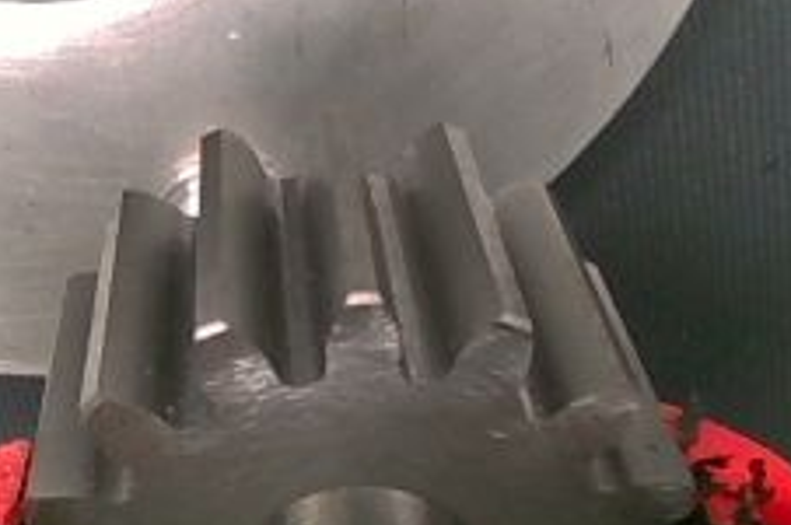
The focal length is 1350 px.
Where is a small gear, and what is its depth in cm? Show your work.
Location: (313, 421)
Edges: (36, 469), (679, 458)
Size in the image = √((679 − 36)² + (469 − 458)²) = 643 px
Actual size ≈ 3.9 cm
Depth = focal length × actual size ÷ size in the image = 1350 × 3.9 ÷ 643 = 8.2 cm
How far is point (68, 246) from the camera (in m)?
0.141
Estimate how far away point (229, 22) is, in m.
0.131
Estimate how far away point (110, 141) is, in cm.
13.6
